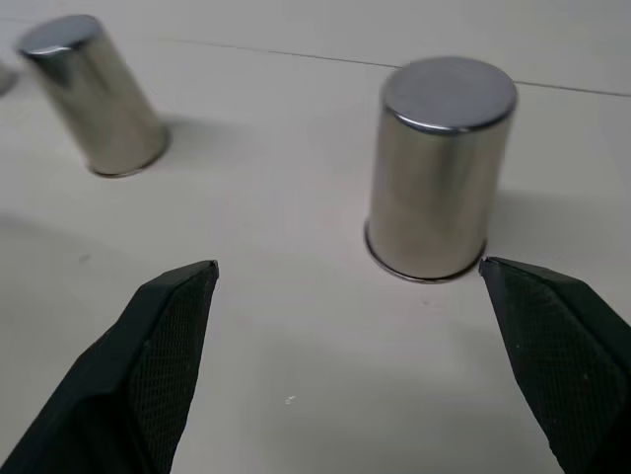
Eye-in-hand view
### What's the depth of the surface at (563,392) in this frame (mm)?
approx. 69 mm

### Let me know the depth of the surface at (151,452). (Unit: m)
approx. 0.062 m

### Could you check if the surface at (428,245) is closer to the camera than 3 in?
no

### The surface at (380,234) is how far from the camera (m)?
approx. 0.179 m

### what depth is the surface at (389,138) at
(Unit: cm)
approx. 14.4 cm

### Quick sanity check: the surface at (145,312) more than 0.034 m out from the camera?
yes

